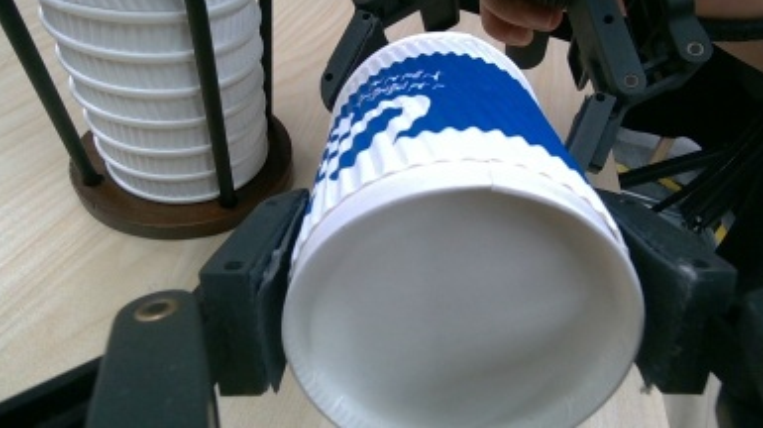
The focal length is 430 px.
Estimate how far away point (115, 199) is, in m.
0.197
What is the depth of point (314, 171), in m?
0.251
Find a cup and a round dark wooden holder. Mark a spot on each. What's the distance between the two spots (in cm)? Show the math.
Cup: pixel (464, 314), depth ~ 7.1 cm
Round dark wooden holder: pixel (139, 216), depth ~ 19.3 cm
Offset across the image ~ 13.0 cm
Depth offset = 19.3 - 7.1 = 12.2 cm
Distance = sqrt(offset across the image**2 + depth offset**2) = sqrt(13.0**2 + 12.2**2) = 17.8 cm
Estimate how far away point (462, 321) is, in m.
0.072
